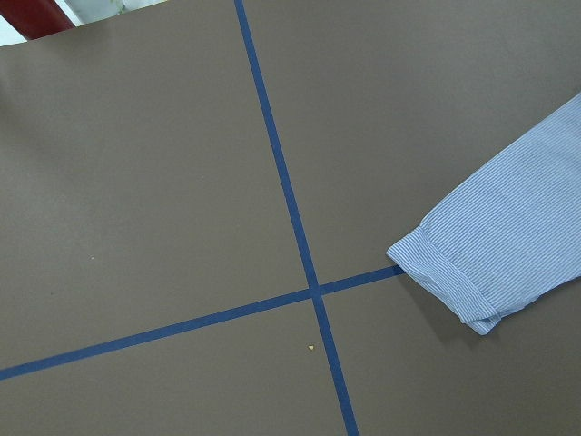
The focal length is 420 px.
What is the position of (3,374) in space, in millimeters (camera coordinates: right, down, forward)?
(-290, 156, 423)

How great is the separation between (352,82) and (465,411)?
1.163 feet

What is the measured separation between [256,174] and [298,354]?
191mm

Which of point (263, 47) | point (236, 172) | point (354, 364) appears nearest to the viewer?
point (354, 364)

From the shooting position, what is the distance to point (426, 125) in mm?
456

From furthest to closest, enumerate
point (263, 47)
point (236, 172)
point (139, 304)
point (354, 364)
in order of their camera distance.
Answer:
point (263, 47), point (236, 172), point (139, 304), point (354, 364)

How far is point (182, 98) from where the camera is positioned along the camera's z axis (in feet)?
1.617

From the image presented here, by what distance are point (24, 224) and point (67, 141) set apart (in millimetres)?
106

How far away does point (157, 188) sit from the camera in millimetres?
464

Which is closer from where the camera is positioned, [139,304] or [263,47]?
[139,304]

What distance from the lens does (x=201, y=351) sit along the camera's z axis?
0.413 metres

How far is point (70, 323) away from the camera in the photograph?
432 mm

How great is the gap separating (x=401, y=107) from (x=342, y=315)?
23.5cm

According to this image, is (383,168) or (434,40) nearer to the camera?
(383,168)

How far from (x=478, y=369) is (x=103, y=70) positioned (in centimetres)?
52.7

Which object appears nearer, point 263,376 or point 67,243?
point 263,376

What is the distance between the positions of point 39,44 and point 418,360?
0.580m

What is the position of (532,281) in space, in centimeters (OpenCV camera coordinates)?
(22.6, 5.7, 39.5)

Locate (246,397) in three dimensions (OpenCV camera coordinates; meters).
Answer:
(-0.042, 0.167, 0.398)

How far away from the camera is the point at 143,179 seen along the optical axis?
18.46 inches

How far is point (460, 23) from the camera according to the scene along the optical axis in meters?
0.487

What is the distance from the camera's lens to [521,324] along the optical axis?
0.395 meters

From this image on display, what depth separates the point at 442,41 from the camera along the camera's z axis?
1.585 ft
